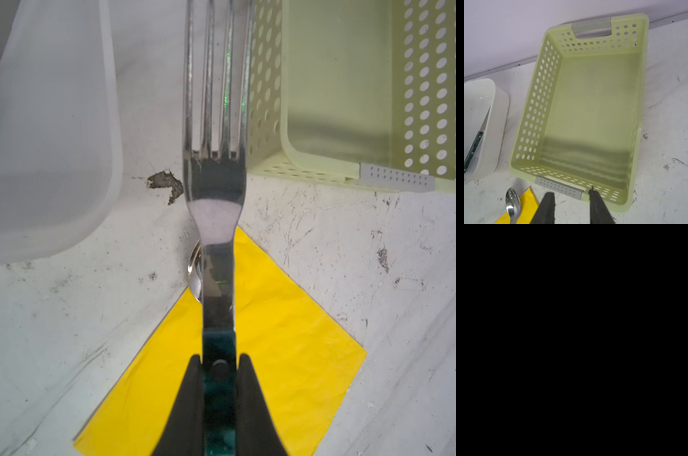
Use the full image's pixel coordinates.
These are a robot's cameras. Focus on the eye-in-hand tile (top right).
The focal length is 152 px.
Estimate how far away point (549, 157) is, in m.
0.336
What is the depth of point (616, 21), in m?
0.274
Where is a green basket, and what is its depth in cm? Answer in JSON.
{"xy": [536, 112], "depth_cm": 32.9}
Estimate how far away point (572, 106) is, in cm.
35.0
